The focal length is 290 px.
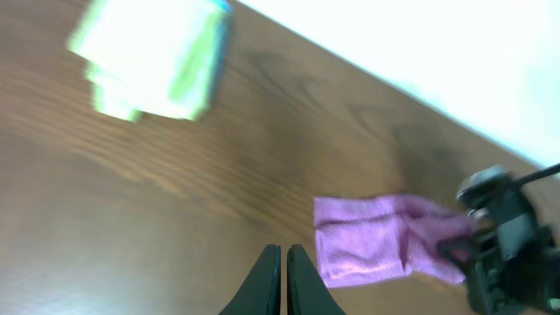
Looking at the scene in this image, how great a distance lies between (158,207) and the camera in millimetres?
349

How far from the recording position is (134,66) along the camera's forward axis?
0.32 metres

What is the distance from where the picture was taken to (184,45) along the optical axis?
33.2 cm

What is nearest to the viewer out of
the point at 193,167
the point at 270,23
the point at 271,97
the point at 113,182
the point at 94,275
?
the point at 94,275

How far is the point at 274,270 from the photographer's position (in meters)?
0.07

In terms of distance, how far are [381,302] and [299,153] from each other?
251mm

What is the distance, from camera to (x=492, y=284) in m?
0.26

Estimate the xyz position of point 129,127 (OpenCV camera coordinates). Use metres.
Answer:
(-0.197, -0.040, 0.366)

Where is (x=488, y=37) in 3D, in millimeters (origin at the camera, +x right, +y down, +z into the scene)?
(339, -198, 461)

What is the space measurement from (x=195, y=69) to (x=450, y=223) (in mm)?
384

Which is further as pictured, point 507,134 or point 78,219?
point 507,134

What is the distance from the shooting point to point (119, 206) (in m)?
0.33

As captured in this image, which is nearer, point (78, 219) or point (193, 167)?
point (78, 219)

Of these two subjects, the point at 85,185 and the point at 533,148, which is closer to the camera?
the point at 85,185

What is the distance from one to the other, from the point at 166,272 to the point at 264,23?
0.42 metres

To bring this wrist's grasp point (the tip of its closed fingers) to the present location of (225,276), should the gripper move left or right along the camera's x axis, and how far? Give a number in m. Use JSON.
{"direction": "left", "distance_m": 0.070}

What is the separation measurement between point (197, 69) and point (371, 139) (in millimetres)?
314

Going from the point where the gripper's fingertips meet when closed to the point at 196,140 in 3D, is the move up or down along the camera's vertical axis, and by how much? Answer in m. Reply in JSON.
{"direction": "up", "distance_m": 0.058}

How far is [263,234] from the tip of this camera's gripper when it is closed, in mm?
300

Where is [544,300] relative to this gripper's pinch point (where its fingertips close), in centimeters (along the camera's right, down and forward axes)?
(20.8, 7.9, 12.7)

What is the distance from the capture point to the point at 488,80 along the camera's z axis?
527mm

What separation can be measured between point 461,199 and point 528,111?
445 millimetres

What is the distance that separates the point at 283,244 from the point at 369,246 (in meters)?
0.14

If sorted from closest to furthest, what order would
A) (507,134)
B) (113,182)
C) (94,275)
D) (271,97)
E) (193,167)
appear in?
(94,275), (113,182), (193,167), (271,97), (507,134)

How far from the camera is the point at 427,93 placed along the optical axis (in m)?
0.59

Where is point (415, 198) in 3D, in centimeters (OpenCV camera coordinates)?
(23.4, 7.1, 50.0)

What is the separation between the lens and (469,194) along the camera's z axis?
0.27 meters
